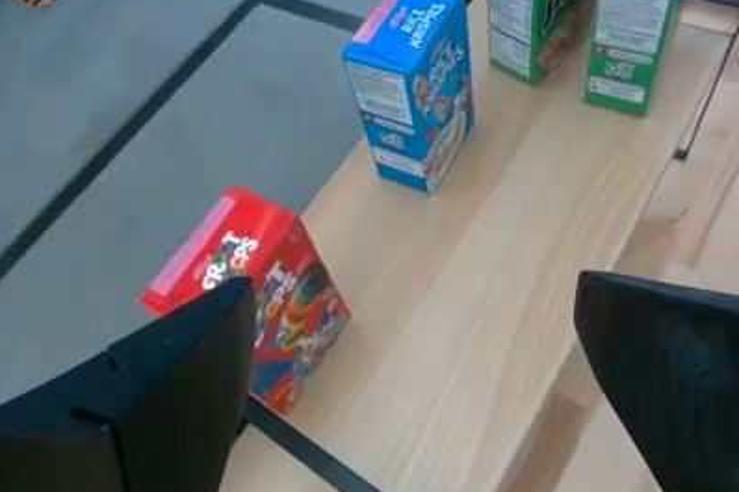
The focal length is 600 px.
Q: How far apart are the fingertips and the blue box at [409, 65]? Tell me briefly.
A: Looks like 0.228 m.
